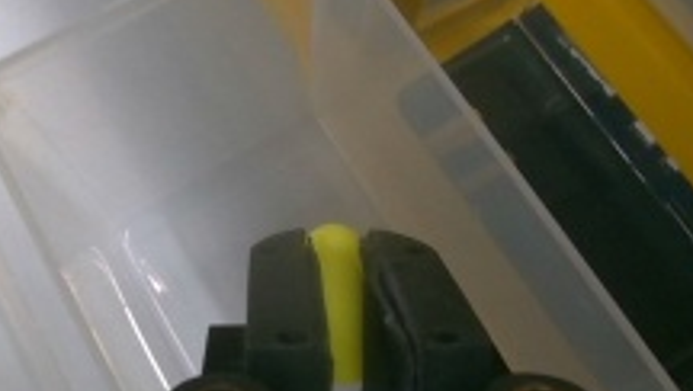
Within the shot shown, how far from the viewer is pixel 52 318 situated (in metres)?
0.193

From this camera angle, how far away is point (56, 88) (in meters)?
0.116

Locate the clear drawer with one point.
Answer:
(126,213)

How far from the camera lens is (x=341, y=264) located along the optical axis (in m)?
0.090

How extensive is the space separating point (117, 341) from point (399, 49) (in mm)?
120

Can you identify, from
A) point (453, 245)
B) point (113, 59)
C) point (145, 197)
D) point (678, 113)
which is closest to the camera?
point (678, 113)

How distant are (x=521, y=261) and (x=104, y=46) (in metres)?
0.108

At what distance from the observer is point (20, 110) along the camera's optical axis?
11.2 cm

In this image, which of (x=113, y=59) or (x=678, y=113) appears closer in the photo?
(x=678, y=113)

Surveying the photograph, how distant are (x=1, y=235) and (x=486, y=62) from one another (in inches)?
6.19

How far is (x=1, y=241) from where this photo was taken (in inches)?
7.84

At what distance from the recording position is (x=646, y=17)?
100 millimetres

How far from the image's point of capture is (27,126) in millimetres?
115

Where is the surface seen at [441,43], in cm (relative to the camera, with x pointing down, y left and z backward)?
(-4.4, -2.7, -21.1)

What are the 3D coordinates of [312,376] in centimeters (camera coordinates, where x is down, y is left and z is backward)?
(1.8, 0.3, -6.7)

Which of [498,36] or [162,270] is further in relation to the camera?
[498,36]

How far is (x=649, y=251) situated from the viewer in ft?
0.699

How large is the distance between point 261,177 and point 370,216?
35mm
